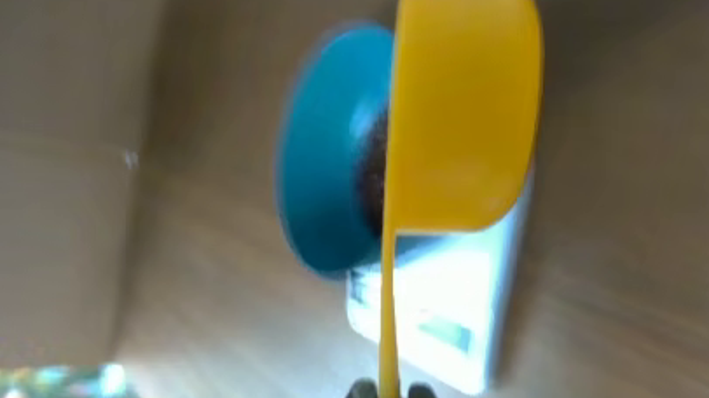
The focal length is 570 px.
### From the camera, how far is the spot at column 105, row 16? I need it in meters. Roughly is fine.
1.03 m

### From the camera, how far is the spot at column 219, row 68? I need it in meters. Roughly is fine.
0.83 m

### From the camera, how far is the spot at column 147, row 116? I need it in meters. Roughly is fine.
1.07 m

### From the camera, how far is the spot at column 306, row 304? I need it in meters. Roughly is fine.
0.58 m

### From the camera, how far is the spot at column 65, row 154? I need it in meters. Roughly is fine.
1.03 m

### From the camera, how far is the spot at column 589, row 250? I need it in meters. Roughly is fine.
0.33 m

